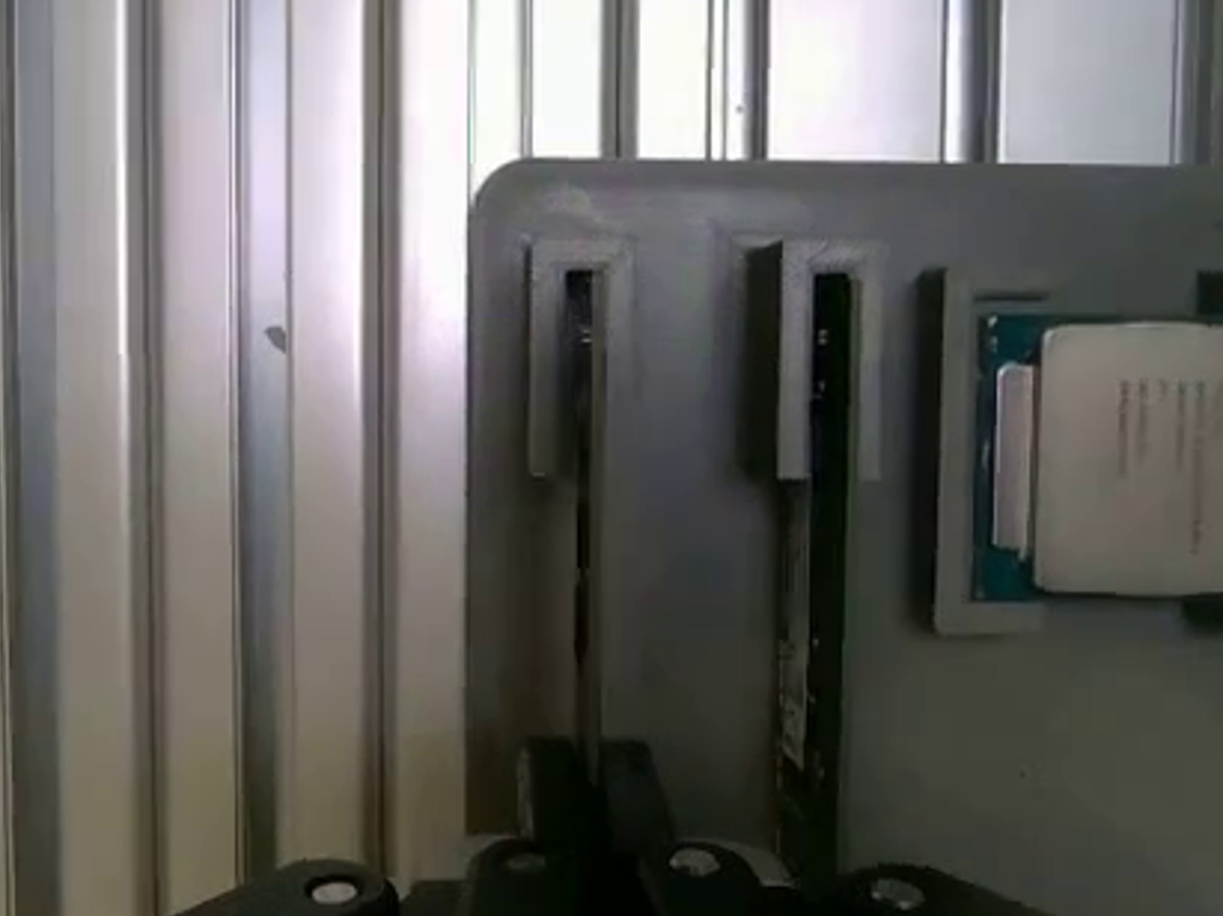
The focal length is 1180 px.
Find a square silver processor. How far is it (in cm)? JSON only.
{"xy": [1156, 459], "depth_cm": 17.8}
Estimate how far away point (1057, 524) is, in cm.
17.8
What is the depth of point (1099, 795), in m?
0.194
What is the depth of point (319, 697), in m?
0.203
